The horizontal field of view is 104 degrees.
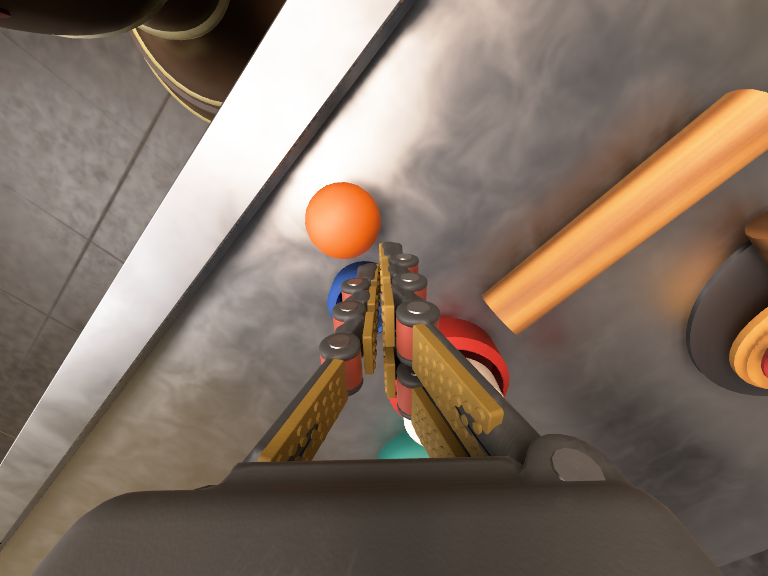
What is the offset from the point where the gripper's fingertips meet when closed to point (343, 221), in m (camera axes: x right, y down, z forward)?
(-0.031, -0.055, 0.075)

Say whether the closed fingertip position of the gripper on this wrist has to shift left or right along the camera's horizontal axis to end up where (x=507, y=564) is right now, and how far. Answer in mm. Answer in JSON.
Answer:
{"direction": "right", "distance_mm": 17}

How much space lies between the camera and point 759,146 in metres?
0.233

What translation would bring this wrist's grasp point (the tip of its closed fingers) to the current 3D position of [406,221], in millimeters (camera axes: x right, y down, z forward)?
(26, -70, 143)

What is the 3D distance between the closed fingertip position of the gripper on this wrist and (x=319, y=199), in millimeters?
122

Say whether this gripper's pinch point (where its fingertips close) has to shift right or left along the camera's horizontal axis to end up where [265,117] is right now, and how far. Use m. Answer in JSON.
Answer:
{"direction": "left", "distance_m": 0.092}

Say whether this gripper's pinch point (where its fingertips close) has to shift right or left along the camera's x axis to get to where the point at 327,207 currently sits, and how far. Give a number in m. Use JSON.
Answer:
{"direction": "left", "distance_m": 0.044}

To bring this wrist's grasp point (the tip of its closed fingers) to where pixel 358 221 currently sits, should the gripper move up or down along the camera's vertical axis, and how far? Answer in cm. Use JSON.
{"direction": "up", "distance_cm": 5.6}

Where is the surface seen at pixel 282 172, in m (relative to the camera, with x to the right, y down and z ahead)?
(-0.094, -0.107, 0.276)

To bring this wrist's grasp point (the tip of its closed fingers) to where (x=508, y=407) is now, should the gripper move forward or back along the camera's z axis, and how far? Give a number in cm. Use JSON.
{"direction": "back", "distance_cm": 10.3}

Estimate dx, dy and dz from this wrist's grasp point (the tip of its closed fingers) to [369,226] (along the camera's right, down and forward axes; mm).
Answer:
(-10, -53, 87)

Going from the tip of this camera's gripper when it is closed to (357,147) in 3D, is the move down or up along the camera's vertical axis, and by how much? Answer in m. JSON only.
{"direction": "up", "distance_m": 0.134}

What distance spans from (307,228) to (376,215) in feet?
0.204

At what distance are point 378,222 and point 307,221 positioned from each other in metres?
0.062

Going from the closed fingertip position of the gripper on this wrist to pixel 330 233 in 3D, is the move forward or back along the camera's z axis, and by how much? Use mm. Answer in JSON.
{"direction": "forward", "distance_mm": 79}

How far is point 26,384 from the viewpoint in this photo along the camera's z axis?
141.3cm

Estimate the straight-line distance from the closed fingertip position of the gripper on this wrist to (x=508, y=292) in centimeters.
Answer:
18.4

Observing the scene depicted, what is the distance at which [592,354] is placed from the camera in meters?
0.386

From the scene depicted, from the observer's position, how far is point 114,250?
1.135 meters

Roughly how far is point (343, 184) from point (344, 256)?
6.2 cm
